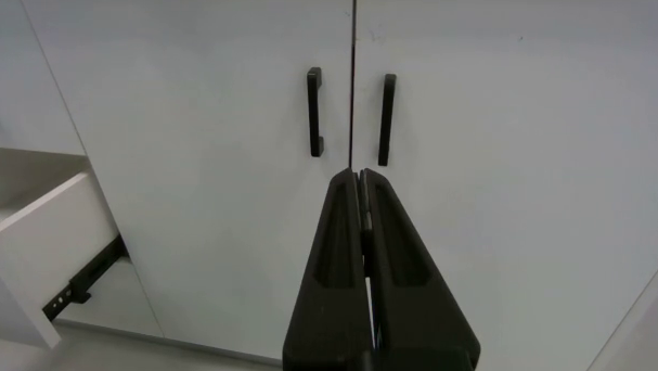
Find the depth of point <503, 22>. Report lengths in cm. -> 33.7
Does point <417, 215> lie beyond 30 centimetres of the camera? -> yes
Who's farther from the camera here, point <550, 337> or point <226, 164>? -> point <550, 337>
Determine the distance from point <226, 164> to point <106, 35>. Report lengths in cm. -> 20.2
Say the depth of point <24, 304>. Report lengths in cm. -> 47.4
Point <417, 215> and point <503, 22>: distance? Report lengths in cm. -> 24.4
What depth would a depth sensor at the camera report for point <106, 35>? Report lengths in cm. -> 41.7
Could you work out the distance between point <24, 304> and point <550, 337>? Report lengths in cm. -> 77.0
